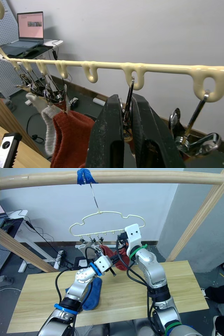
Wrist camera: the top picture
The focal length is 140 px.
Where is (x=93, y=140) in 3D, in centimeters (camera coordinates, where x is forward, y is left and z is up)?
(6.1, 0.8, -2.5)

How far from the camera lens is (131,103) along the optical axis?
91 mm

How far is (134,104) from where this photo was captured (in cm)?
8.3

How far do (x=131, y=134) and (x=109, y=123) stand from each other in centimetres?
3.6

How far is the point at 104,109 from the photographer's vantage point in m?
0.08

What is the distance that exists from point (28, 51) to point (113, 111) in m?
1.06

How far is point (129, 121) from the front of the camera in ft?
0.29

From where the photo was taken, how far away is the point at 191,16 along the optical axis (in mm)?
636

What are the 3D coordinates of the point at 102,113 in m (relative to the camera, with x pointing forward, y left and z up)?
(0.074, 0.005, -0.016)

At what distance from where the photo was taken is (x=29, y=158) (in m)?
0.33

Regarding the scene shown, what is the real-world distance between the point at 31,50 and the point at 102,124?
106.1cm

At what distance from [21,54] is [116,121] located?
1115 millimetres

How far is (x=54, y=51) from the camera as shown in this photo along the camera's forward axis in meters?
0.98

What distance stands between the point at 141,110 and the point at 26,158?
37.3 centimetres

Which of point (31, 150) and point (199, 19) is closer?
point (31, 150)

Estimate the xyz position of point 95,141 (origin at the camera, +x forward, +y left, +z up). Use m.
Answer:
(0.061, 0.007, -0.026)

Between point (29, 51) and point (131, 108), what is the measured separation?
41.29 inches

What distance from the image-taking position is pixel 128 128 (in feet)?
0.30

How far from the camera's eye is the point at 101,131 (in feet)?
0.21
